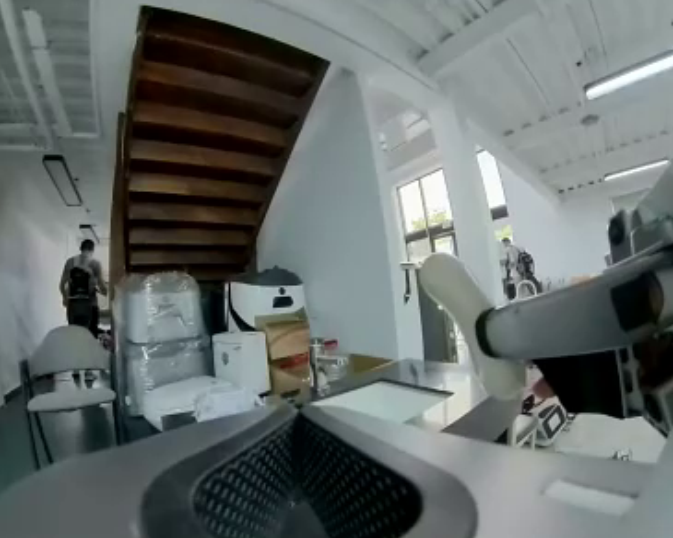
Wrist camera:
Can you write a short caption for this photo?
A robot's view of a bright indoor space with dark wooden stairs, stored boxes and people in the background.

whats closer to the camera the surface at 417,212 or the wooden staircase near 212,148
The wooden staircase near 212,148.

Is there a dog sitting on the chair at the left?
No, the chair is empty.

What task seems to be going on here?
Unclear; no object is clearly being handled.

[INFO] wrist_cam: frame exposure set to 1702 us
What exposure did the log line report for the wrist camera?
The log line reported an exposure of 1702 us.

